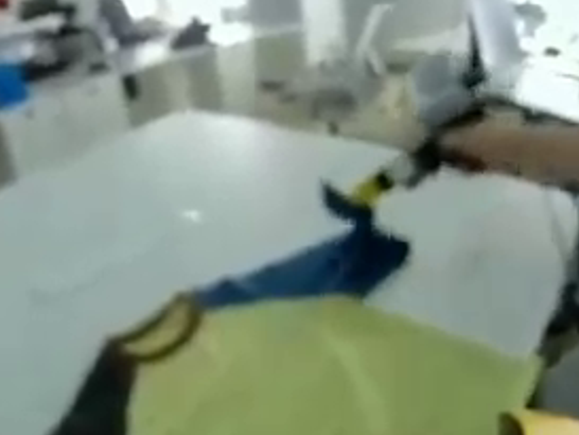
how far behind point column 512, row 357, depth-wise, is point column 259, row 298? ~12.7 cm
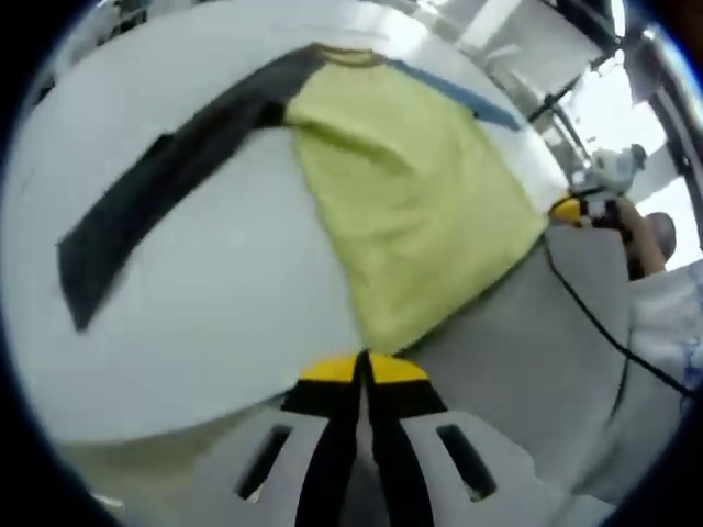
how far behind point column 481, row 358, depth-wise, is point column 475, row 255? ~3.1 cm
